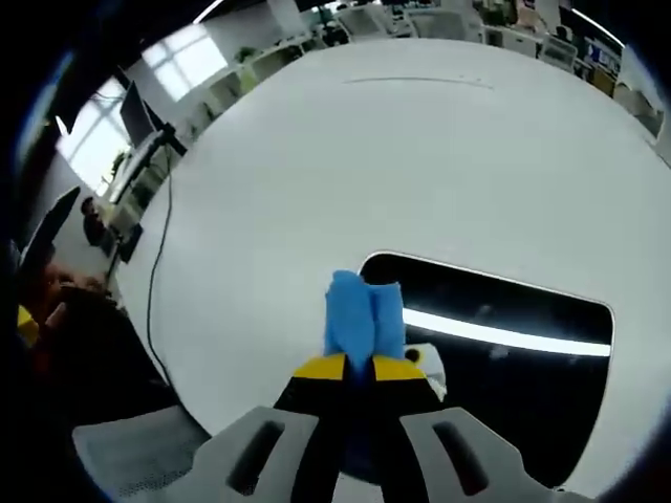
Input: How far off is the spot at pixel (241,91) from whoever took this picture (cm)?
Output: about 316.4 cm
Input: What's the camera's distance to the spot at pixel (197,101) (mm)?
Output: about 2832 mm
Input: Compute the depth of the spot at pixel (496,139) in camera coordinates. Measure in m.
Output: about 0.185 m
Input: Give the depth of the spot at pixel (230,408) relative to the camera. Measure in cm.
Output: about 13.6 cm
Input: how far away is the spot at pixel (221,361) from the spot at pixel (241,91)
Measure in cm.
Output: about 500.0 cm
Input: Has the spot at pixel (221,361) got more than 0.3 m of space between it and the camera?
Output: no
